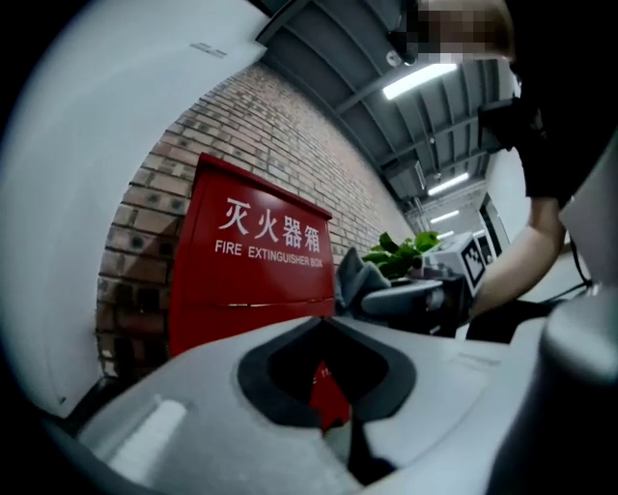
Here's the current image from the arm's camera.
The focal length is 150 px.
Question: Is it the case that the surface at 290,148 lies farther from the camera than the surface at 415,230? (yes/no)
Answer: No.

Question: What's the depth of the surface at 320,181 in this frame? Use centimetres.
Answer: About 87 cm.

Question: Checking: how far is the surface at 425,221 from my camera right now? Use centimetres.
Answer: About 397 cm.

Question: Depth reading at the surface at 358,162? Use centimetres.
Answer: About 184 cm.

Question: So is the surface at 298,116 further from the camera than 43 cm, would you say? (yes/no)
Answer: Yes.

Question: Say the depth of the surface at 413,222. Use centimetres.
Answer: About 410 cm.

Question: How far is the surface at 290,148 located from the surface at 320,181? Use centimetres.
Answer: About 27 cm.

